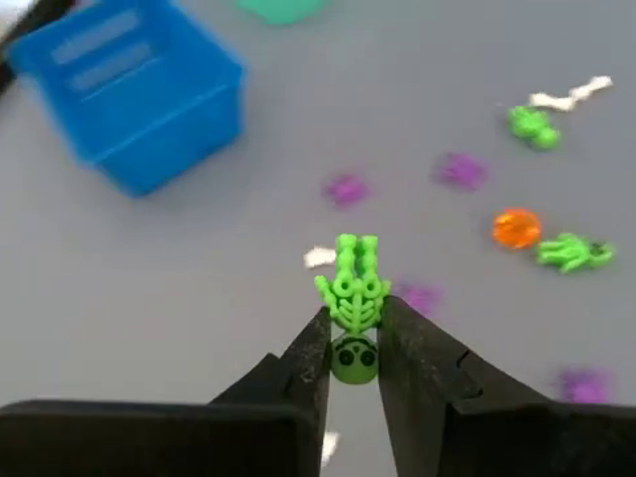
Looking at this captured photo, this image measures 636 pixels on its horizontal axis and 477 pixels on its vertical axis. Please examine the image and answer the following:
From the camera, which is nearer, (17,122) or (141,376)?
(141,376)

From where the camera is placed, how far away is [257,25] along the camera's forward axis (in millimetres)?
376

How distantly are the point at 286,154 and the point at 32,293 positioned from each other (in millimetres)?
187

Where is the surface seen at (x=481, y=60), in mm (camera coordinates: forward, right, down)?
(331, 124, -135)

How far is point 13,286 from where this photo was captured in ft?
0.858

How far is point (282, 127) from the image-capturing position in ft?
1.025

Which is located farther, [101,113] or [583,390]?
[101,113]

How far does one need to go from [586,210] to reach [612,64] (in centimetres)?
13.5

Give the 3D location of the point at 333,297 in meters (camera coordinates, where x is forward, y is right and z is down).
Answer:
(0.109, 0.004, 0.015)

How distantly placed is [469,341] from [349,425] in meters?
0.076

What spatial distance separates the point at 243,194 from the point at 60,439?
25.6 cm

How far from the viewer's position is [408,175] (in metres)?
0.283

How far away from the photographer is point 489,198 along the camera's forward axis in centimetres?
27.0

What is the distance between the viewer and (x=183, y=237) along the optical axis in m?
0.271

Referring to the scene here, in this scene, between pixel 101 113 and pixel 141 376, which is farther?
pixel 101 113

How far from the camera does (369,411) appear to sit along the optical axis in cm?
21.3

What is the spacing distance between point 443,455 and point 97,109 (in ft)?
1.198

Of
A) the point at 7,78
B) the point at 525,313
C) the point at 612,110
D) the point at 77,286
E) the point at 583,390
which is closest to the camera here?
the point at 583,390

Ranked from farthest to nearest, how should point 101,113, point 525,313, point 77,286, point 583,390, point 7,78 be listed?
point 7,78, point 101,113, point 77,286, point 525,313, point 583,390

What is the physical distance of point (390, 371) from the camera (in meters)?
0.079

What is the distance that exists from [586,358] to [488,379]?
7.54 inches

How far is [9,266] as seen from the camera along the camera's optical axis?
0.269 m

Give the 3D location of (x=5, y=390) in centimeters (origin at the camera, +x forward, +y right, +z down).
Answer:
(22.9, -17.5, 8.5)
